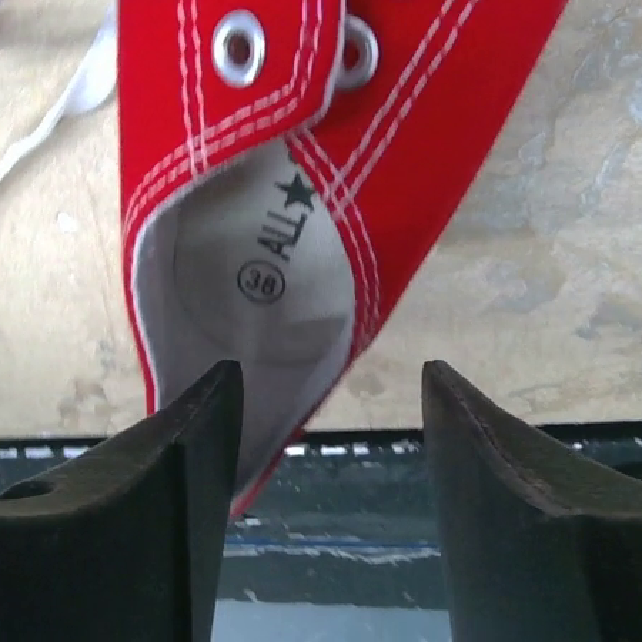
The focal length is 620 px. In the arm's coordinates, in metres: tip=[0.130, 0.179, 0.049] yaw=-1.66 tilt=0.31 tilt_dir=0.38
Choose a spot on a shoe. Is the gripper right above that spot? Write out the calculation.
Shoe: at (293, 86)
Spot straight below the gripper: (353, 275)
Offset right in the picture ≈ -0.002 m
Offset up in the picture ≈ 0.074 m
Picture right, in the arm's axes = (cos(yaw), sin(yaw)) = (cos(-1.66), sin(-1.66)) = (-0.089, -0.996)
Picture up, in the arm's axes = (-sin(yaw), cos(yaw)) = (0.996, -0.089)
Move = offset right × picture right + offset up × picture up = -0.002 × (-0.089, -0.996) + 0.074 × (0.996, -0.089) = (0.074, -0.005) m
New position = tip + move = (0.130, 0.179) + (0.074, -0.005) = (0.204, 0.174) m
Length of the move = √(0.074² + (-0.005)²) = 0.074 m
Lined up (within 0.02 m)? 0.074 ≥ 0.02, so no
